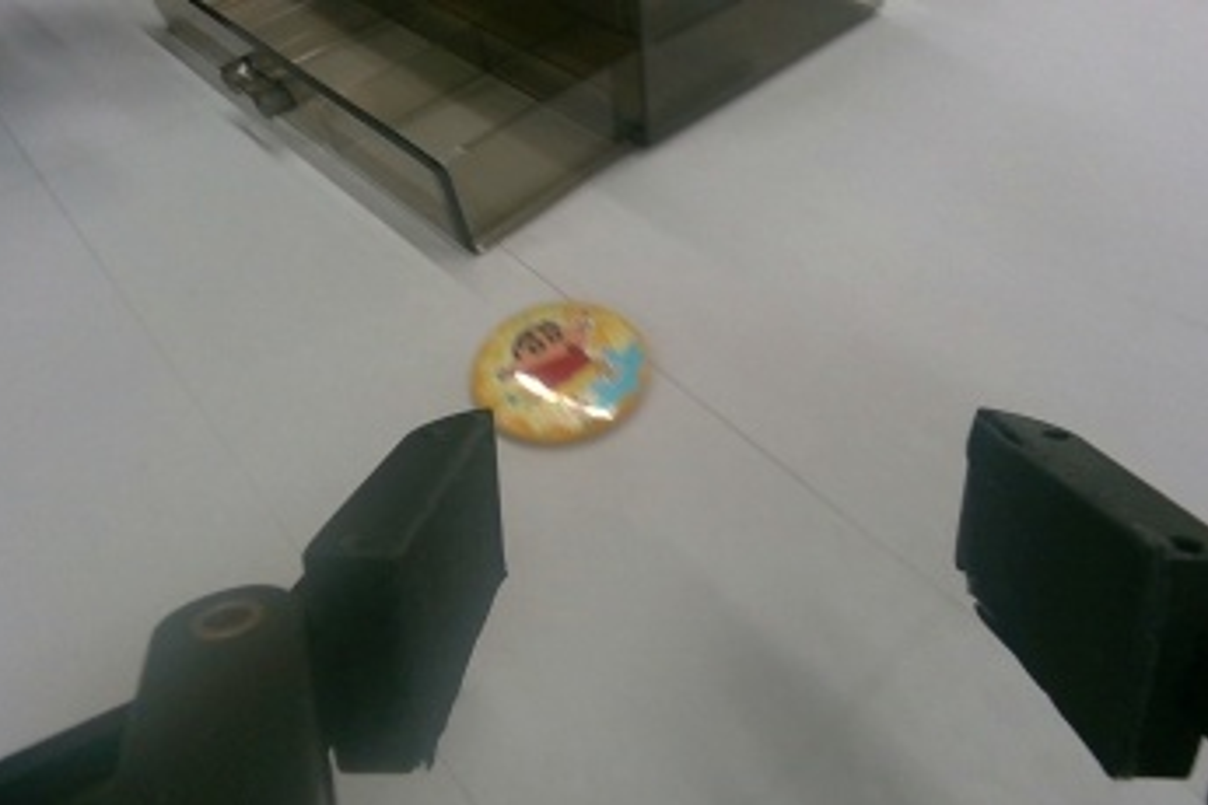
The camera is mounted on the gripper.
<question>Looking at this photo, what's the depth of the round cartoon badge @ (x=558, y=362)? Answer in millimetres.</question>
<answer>It's about 188 mm away.</answer>
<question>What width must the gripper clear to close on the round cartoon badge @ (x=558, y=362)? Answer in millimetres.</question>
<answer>Something like 42 mm.</answer>
